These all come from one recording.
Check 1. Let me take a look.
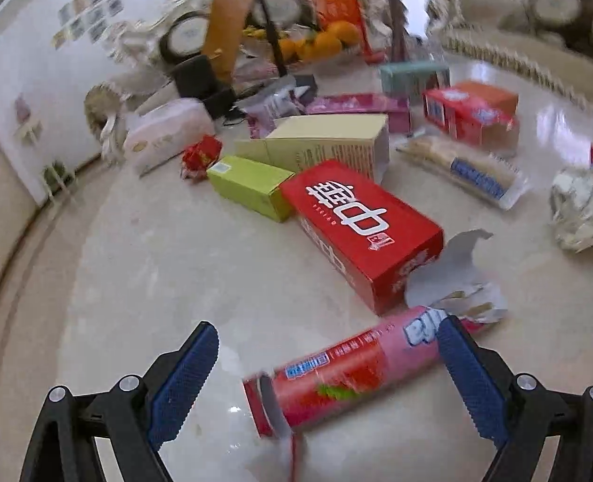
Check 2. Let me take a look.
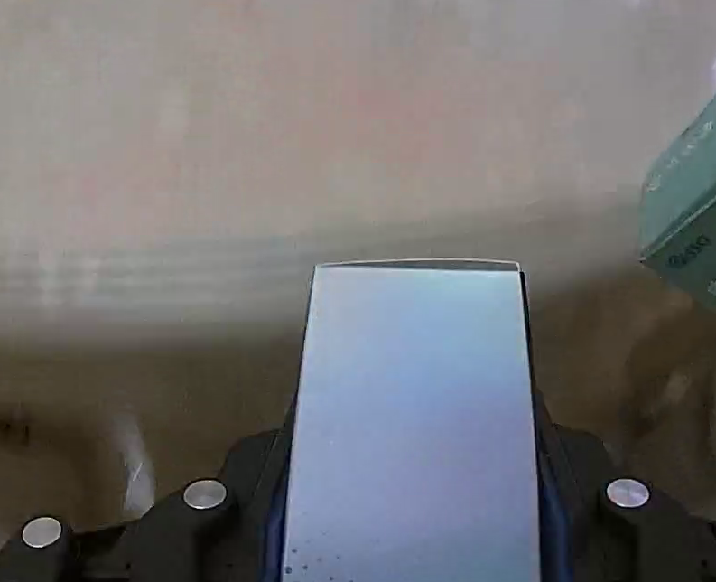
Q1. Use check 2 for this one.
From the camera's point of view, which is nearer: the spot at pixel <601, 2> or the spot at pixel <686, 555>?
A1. the spot at pixel <686, 555>

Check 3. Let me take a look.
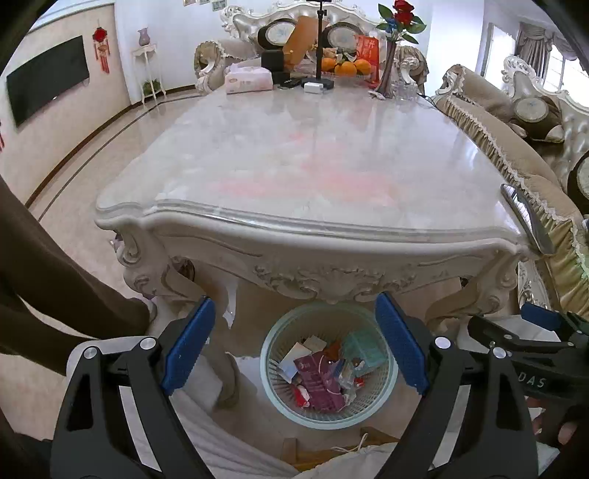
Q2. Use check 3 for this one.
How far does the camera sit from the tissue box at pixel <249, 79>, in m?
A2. 0.520 m

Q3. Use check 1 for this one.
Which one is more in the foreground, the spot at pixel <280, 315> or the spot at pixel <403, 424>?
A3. the spot at pixel <403, 424>

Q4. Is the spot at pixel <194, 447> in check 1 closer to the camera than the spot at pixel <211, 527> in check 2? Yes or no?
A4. no

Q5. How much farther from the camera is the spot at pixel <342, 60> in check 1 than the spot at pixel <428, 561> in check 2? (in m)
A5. 0.420 m

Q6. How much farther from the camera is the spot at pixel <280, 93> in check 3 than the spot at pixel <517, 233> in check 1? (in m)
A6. 0.373 m

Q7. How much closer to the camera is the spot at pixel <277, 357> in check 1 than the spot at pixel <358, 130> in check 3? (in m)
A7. 0.215 m

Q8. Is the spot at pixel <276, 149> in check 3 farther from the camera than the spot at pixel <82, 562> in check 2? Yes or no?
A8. yes

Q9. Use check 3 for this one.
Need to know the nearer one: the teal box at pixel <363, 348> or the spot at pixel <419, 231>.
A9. the spot at pixel <419, 231>

